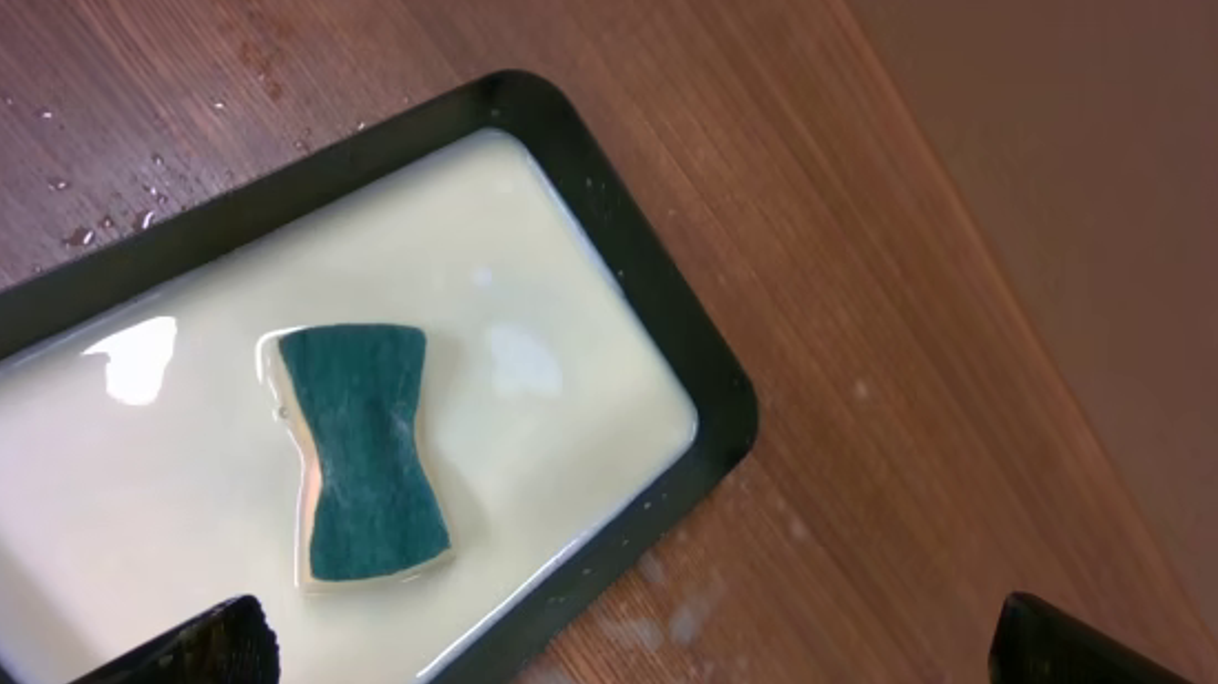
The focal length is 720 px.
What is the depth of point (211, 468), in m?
0.25
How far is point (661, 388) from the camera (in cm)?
33.5
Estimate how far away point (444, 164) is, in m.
0.31
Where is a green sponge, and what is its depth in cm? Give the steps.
Pixel: (355, 359)
Edges: (348, 327), (384, 575)
Span in the image = √((384 - 348)² + (575 - 327)²) = 251 px
Physical span ≈ 8.6 cm
Distance from the camera = focal length × physical span / span in the image = 720 × 8.6 / 251 = 24.7 cm
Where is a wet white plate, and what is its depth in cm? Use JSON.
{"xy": [114, 457], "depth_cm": 23.7}
